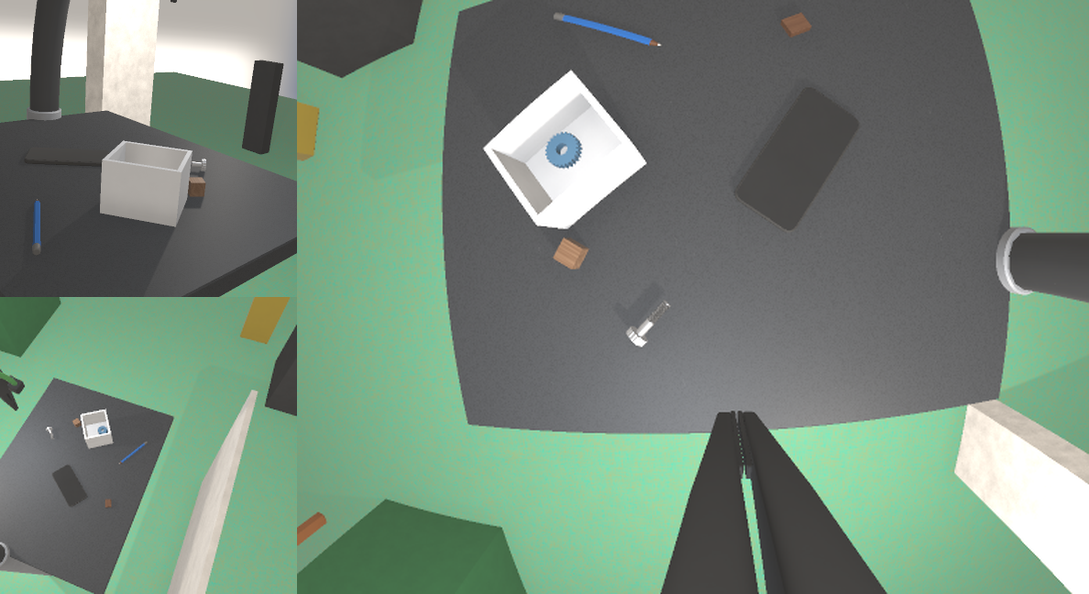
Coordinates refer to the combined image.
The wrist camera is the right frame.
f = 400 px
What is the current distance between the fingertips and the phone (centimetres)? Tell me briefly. roughly 34.6 cm
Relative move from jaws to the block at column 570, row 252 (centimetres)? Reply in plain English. 15.3 cm to the left, 4.6 cm up and 28.2 cm forward in the gripper frame.
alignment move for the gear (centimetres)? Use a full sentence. The offset is 17.2 cm to the left and 16.8 cm up.
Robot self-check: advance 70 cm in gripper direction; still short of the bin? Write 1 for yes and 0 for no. 0
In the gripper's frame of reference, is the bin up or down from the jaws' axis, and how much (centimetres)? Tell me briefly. About 13.1 cm up.
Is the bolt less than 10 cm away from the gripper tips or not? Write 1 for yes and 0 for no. 0
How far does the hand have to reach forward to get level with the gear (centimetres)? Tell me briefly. About 29.5 cm, forward only.
